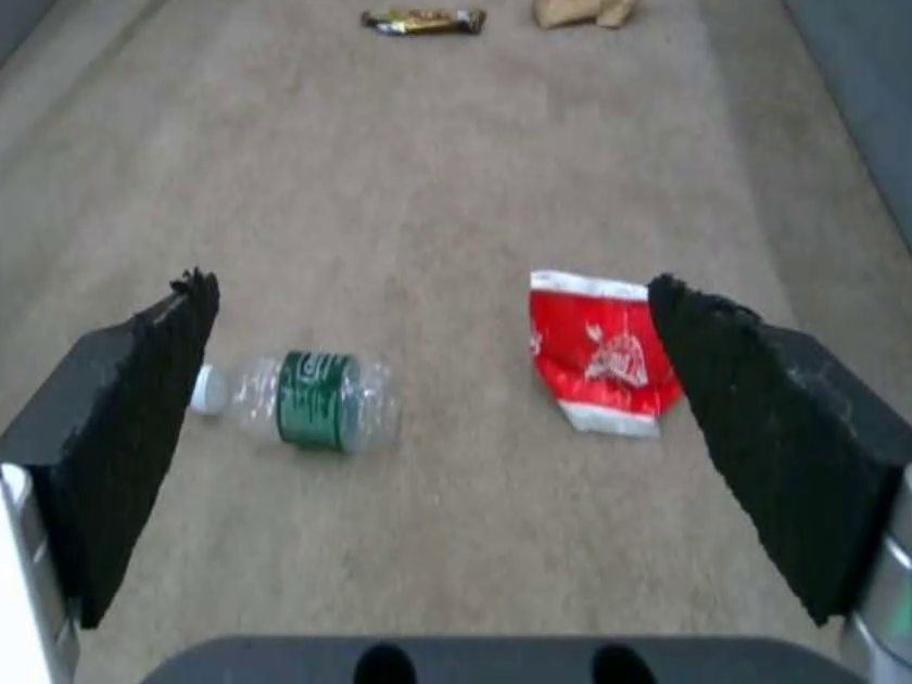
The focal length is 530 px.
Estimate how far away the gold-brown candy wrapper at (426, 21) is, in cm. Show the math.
Physical size ≈ 20.2 cm
Edge pixels: (362, 23), (484, 21)
Size in pixels = √((484 − 362)² + (23 − 21)²) = 122 px
Depth = focal length × physical size / size in pixels = 530 × 20.2 / 122 = 87.8 cm
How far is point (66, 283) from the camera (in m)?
0.586
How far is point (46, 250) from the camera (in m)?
0.619
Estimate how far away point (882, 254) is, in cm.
53.6
